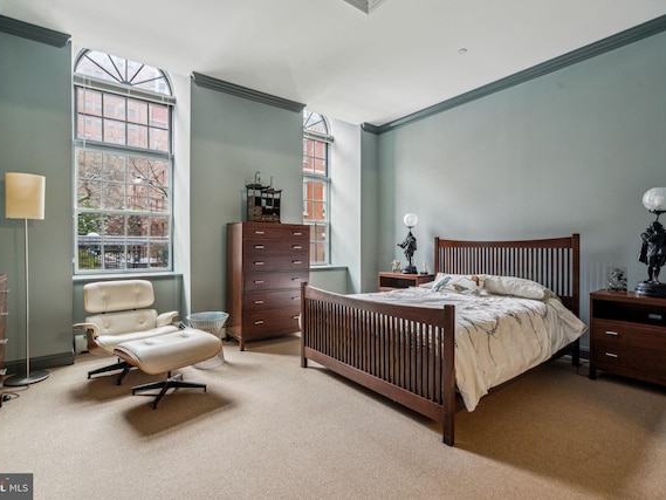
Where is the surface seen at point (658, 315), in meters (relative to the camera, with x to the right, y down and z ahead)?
(2.82, 0.57, 3.09)

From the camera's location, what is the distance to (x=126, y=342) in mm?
2782

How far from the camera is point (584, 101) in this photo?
3.57 metres

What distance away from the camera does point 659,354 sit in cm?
274

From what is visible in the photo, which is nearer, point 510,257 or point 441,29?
point 441,29

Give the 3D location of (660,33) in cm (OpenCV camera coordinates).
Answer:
(287, -190, 313)

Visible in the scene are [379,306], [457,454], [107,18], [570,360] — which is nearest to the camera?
[457,454]

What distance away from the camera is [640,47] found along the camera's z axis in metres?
3.23

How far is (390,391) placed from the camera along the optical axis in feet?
8.04

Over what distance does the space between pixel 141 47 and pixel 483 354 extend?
4149 mm

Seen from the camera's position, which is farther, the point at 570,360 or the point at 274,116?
the point at 274,116

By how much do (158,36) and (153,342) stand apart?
2.82 meters

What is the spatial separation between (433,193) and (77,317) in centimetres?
458

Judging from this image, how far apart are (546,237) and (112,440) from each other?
4.24 metres

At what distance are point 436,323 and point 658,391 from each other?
2162 mm

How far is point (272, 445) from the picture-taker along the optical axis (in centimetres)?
204

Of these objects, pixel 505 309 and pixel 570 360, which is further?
pixel 570 360

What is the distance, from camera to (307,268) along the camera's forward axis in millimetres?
4487

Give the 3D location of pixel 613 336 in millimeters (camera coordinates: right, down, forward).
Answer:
(2344, 723, 2969)

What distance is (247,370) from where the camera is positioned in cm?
326

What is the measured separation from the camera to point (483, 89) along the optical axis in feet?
14.1

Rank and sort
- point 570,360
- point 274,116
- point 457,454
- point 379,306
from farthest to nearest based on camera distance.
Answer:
1. point 274,116
2. point 570,360
3. point 379,306
4. point 457,454

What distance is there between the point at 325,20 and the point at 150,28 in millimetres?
1607
